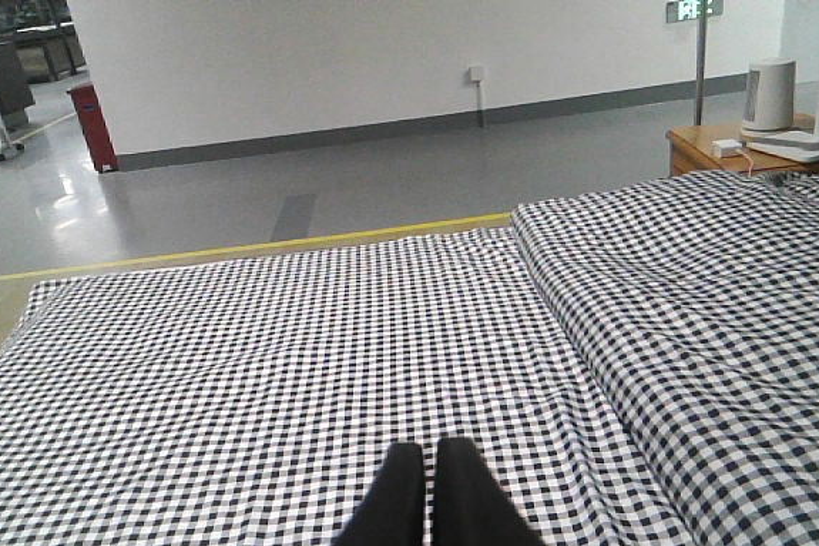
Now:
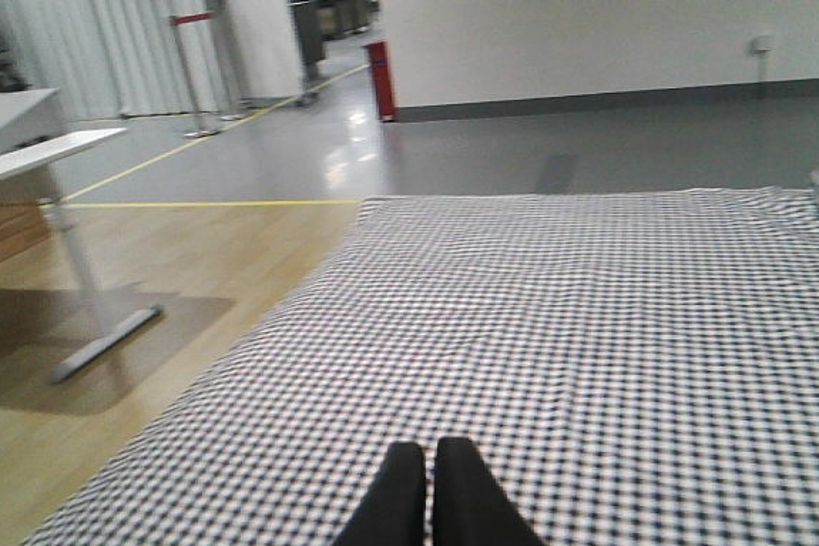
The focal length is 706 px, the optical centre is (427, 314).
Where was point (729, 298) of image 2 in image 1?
[438, 367]
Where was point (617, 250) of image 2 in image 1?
[326, 320]
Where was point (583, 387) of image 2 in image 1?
[273, 521]
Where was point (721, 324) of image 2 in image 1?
[429, 401]
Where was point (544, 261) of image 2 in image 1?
[245, 345]
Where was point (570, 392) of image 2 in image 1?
[256, 534]
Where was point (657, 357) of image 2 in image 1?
[360, 459]
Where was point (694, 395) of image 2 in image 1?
hidden
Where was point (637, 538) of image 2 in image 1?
out of view
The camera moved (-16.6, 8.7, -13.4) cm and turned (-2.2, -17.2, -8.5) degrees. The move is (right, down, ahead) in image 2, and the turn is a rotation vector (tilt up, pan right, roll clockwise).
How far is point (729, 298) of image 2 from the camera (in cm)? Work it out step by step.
Match in image 1: (438, 367)
Lens distortion: small
Without the rotation = (438, 367) rotated by (2.2, 17.2, 8.5) degrees = (650, 359)
Parallax in x = 650 − 729 = -79 px
Pixels from centre = 650 − 427 = 223 px
Depth = (focal length × move right − pixels from centre × move ahead) ÷ parallax = (706 × (-16.6) − 223 × (-13.4)) ÷ (-79) = (-11719.6 − (-2988.2)) ÷ (-79) = -8731.4 ÷ (-79) = 110.5 cm
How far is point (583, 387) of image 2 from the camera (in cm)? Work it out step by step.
Match in image 1: (273, 521)
Lens distortion: small
Without the rotation = (273, 521) rotated by (2.2, 17.2, 8.5) degrees = (461, 478)
Parallax in x = 461 − 583 = -122 px
Pixels from centre = 461 − 427 = 34 px
Depth = (focal length × move right − pixels from centre × move ahead) ÷ parallax = (706 × (-16.6) − 34 × (-13.4)) ÷ (-122) = (-11719.6 − (-455.6)) ÷ (-122) = -11264 ÷ (-122) = 92.3 cm
